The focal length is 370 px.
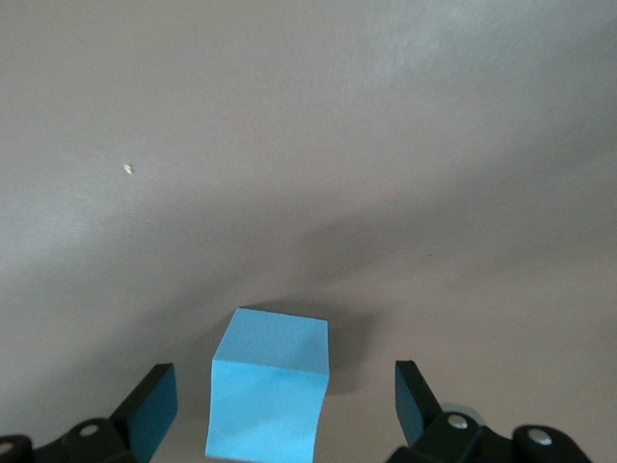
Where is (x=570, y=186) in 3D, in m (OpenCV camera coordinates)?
(0.152, -0.027, 0.217)

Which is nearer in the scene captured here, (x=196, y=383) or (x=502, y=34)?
(x=502, y=34)

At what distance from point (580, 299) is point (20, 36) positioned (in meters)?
0.36

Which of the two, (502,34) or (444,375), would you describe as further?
(444,375)

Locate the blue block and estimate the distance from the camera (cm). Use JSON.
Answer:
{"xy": [267, 390], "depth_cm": 18.4}

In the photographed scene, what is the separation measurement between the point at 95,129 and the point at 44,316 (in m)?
0.13

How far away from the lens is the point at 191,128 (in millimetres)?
212

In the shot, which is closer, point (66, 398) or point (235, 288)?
point (235, 288)

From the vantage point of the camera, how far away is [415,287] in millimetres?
234

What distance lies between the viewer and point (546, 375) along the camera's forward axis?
248 millimetres

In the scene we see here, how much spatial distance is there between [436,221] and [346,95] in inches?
3.54

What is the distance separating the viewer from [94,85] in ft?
0.68

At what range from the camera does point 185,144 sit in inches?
8.45

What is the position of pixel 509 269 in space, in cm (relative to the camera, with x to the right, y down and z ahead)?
(12.3, 2.3, 23.0)

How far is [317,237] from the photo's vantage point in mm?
227

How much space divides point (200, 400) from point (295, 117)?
19.9cm

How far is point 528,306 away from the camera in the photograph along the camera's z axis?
0.24 meters

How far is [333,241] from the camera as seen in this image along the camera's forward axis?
0.746 feet
